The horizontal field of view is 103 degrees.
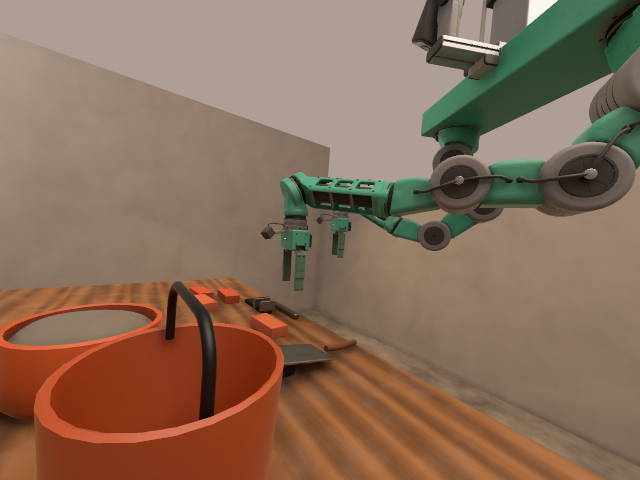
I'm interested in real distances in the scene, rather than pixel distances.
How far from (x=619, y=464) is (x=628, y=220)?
3.966ft

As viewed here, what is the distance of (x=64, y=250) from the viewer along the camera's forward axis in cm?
181.6

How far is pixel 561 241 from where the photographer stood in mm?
1497

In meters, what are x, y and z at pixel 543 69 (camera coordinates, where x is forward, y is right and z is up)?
(0.510, 0.448, 0.342)

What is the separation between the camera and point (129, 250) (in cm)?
204.7

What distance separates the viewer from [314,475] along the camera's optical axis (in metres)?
0.259

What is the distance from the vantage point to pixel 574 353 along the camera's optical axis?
1436 mm

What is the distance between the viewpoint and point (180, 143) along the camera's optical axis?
7.260 ft

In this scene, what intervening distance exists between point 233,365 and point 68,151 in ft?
7.851

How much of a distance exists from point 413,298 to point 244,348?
2192 millimetres

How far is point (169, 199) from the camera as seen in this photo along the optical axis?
7.194 ft

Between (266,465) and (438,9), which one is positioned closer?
(266,465)

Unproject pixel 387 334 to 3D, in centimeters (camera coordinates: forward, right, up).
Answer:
(241.8, 64.2, -89.9)

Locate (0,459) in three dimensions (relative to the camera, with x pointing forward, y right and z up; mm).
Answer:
(251, -315, -216)

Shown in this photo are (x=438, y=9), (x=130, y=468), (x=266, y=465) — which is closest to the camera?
(x=130, y=468)

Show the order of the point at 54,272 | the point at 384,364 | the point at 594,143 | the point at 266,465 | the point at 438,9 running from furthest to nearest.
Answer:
1. the point at 54,272
2. the point at 438,9
3. the point at 384,364
4. the point at 594,143
5. the point at 266,465

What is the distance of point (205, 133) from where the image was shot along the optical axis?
2330 millimetres

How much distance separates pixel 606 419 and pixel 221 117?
11.126 feet

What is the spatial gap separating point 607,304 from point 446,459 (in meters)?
1.740

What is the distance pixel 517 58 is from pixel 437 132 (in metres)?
0.327

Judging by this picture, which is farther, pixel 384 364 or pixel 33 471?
pixel 384 364

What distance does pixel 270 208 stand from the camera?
279.0 centimetres
